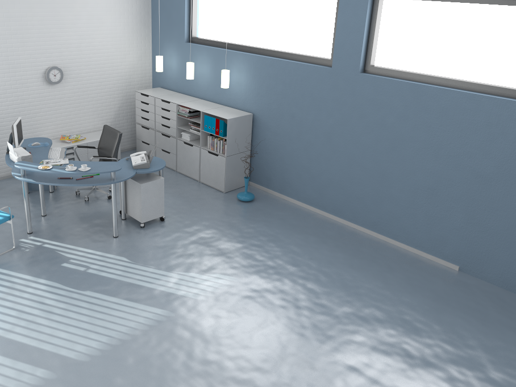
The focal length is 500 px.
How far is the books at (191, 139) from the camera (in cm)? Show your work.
Opposite edges: (182, 136), (199, 140)
Physical size ≈ 28.0 cm
Size in the image = sqrt((199 - 182)^2 + (140 - 136)^2) = 17 px
Depth = focal length * physical size / size in the image = 500 * 28.0 / 17 = 823.5 cm
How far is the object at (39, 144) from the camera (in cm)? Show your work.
Opposite edges: (28, 144), (49, 144)
Physical size ≈ 29.4 cm
Size in the image = 49 - 28 = 21 px
Depth = focal length * physical size / size in the image = 500 * 29.4 / 21 = 700.0 cm
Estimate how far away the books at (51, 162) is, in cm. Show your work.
Opposite edges: (39, 162), (66, 162)
Physical size ≈ 32.9 cm
Size in the image = 66 - 39 = 27 px
Depth = focal length * physical size / size in the image = 500 * 32.9 / 27 = 609.3 cm
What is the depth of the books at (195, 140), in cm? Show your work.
Opposite edges: (181, 139), (200, 139)
Physical size ≈ 29.5 cm
Size in the image = 200 - 181 = 19 px
Depth = focal length * physical size / size in the image = 500 * 29.5 / 19 = 776.3 cm
